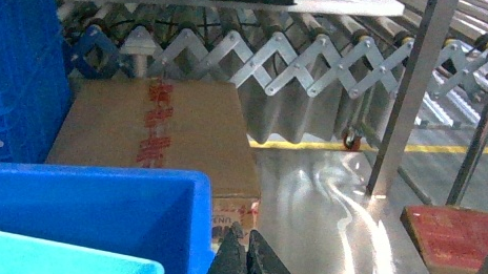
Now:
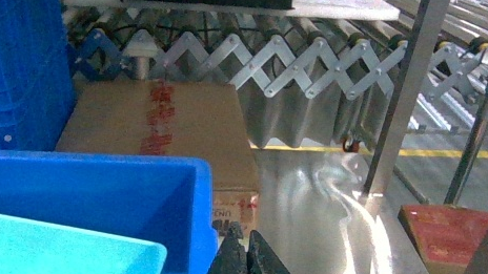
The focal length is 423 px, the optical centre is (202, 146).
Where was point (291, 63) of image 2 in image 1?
[293, 61]
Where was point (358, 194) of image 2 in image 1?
[360, 196]
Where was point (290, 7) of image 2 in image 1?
[292, 3]
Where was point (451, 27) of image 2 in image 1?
[457, 24]
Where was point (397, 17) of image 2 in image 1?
[401, 12]
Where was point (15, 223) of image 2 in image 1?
[5, 238]
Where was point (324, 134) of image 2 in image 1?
[325, 130]
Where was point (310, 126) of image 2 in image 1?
[311, 121]
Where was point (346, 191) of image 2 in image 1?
[348, 193]
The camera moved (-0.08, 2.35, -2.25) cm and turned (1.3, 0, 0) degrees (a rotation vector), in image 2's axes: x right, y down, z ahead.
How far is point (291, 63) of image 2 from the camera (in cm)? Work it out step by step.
Match in image 1: (293, 61)
Lens distortion: small
Corrected for the turn = (293, 61) rotated by (-1.3, 0, 0) degrees = (293, 71)
Parallax in y = 71 − 63 = 8 px, too small to triangulate
Estimated depth ≈ 107.0 cm
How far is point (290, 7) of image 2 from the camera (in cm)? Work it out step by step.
Match in image 1: (292, 3)
Lens distortion: small
Corrected for the turn = (292, 3) rotated by (-1.3, 0, 0) degrees = (291, 14)
Parallax in y = 14 − 7 = 7 px, too small to triangulate
Estimated depth ≈ 111.4 cm
